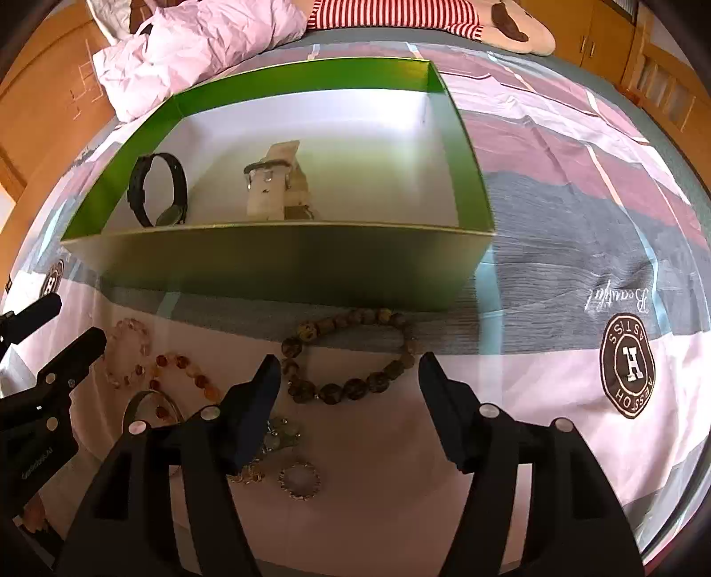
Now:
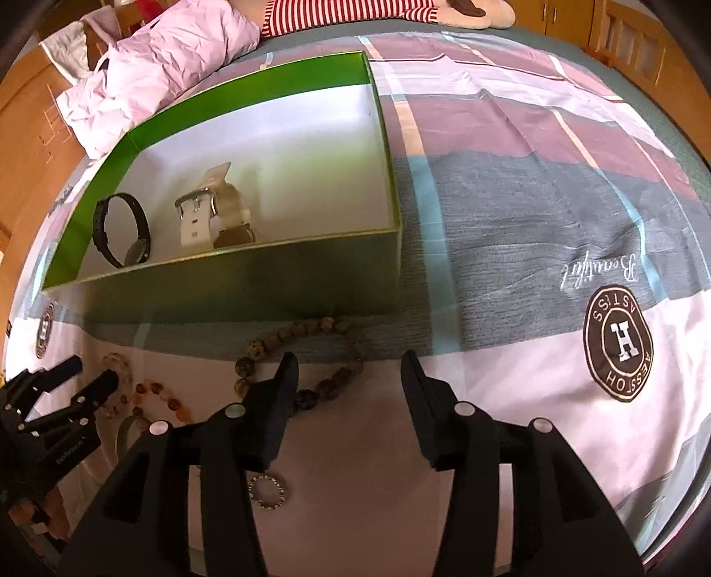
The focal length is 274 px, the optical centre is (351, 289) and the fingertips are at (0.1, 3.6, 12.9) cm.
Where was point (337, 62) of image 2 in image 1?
[399, 67]
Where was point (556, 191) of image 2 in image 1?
[586, 222]
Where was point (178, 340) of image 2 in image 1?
[213, 313]
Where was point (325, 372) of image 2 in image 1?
[378, 363]
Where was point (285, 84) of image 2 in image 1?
[340, 77]
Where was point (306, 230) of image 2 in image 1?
[376, 218]
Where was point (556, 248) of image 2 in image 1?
[584, 273]
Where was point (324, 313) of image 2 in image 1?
[381, 304]
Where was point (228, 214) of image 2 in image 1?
[293, 191]
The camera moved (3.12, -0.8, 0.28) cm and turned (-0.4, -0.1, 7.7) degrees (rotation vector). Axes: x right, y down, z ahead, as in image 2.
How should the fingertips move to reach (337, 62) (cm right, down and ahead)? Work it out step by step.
Same point in image 1: (399, 67)
Lens distortion: too large to triangulate
Estimated depth ≈ 17.1 cm
Right of the camera ≈ -1.2 cm
Down from the camera ≈ -19.0 cm
Offset = (right, down, depth) - fingertips = (-1.2, -19.0, 17.1) - (0.1, 3.6, 12.9) = (-1.3, -22.6, 4.2) cm
Would closing now pinch that exact spot? no
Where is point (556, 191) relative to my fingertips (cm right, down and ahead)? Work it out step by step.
Same point in image 1: (586, 222)
Lens distortion: too large to triangulate
Estimated depth ≈ 16.1 cm
Right of the camera ≈ 16.2 cm
Down from the camera ≈ -7.7 cm
Offset = (right, down, depth) - fingertips = (16.2, -7.7, 16.1) - (0.1, 3.6, 12.9) = (16.1, -11.3, 3.2) cm
Would closing now pinch that exact spot? no
